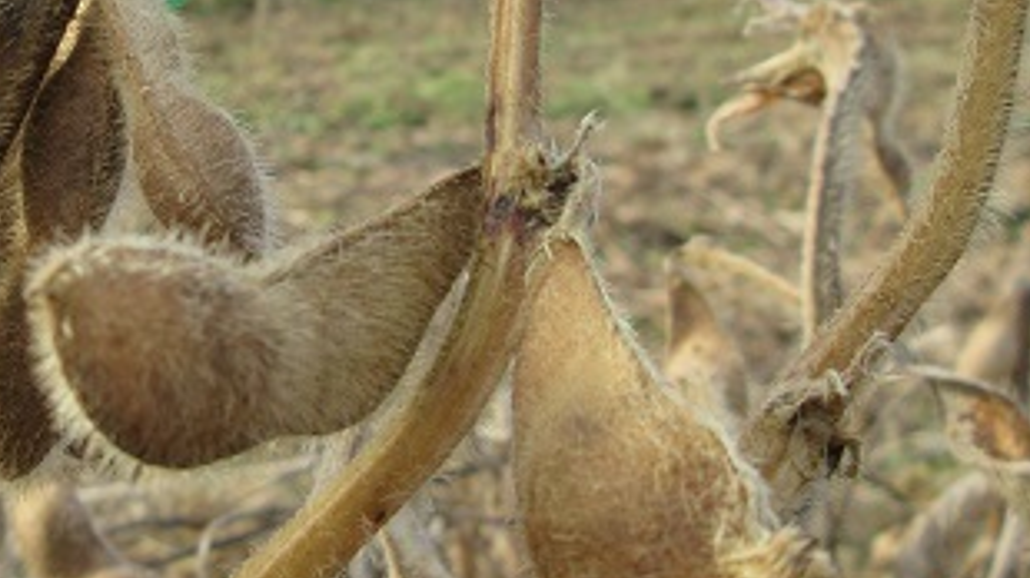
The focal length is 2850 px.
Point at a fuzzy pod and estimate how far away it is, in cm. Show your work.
Position in the image: (244, 330)
Edges: (48, 377), (463, 267)
Apparent size = √((463 - 48)² + (377 - 267)²) = 429 px
True size ≈ 4.1 cm
Depth = focal length · true size / apparent size = 2850 · 4.1 / 429 = 27.2 cm
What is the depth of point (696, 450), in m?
0.270
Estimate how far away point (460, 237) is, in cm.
29.3
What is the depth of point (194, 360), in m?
0.269
